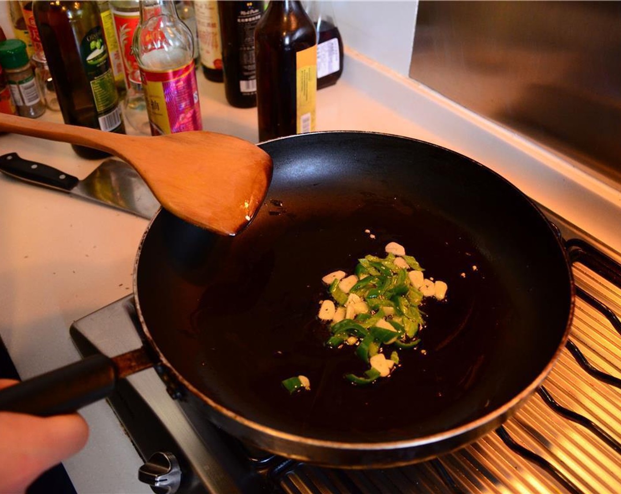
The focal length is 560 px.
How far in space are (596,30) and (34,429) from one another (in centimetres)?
76

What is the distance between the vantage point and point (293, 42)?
811mm

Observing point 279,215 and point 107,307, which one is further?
point 279,215

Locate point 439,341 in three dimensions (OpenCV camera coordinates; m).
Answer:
(0.15, 0.11, 0.63)

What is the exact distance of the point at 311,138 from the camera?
81 centimetres

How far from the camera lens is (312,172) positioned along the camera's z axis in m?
0.83

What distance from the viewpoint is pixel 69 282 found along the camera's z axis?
77 cm

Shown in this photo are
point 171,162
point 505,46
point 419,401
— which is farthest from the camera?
point 505,46

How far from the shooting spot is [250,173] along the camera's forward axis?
689mm

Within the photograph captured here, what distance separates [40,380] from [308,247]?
0.40 meters

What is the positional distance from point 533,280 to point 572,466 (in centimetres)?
21

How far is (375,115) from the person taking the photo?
3.49 ft

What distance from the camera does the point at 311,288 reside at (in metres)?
0.70

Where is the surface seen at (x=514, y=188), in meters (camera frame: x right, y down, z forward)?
(0.26, -0.07, 0.72)

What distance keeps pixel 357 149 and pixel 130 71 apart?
482 millimetres

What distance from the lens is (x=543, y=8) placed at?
0.76 m

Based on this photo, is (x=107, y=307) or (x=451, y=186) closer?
(x=107, y=307)

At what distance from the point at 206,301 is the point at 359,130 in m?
0.39

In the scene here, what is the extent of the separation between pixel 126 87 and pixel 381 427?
0.86m

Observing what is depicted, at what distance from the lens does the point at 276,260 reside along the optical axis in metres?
0.73

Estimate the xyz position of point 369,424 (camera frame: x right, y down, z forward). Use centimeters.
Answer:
(6, 17, 55)

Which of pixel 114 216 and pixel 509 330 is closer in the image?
pixel 509 330

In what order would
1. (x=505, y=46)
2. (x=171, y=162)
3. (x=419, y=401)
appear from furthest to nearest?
(x=505, y=46) > (x=171, y=162) > (x=419, y=401)
